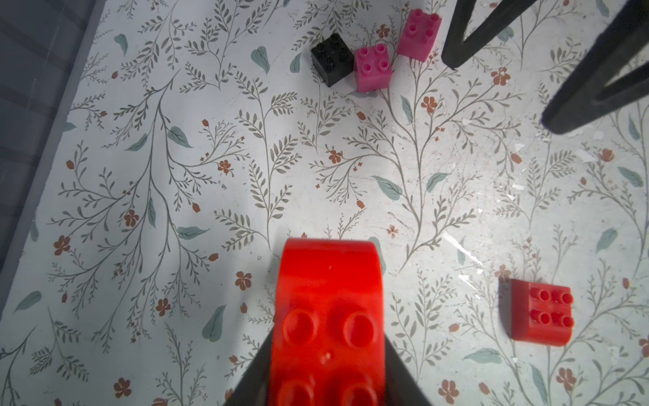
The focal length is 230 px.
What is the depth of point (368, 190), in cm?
22.2
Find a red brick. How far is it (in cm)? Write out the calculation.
Position in the image: (328, 316)
Edge pixels: (274, 322), (383, 322)
Size in pixels = 383 - 274 = 109 px
Real size ≈ 3.2 cm
Distance = focal length × real size / size in pixels = 230 × 3.2 / 109 = 6.8 cm
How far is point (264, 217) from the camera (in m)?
0.23
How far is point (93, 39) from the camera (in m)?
0.27
